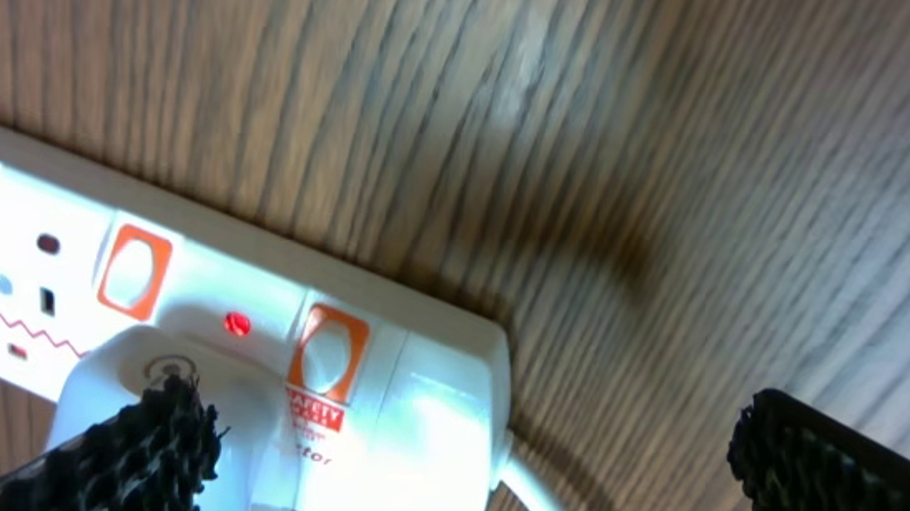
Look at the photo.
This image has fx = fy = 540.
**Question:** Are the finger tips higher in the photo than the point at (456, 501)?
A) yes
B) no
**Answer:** A

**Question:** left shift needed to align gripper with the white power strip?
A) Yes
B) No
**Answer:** A

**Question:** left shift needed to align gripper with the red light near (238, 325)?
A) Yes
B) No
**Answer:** A

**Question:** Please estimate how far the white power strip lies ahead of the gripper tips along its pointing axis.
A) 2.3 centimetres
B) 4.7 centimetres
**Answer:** B

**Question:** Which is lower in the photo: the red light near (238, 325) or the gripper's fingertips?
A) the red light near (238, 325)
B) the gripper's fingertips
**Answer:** B

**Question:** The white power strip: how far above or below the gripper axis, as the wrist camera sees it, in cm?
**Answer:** 0.6 centimetres up

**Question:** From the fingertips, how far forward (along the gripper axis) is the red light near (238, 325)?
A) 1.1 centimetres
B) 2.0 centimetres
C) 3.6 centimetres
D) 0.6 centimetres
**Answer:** C

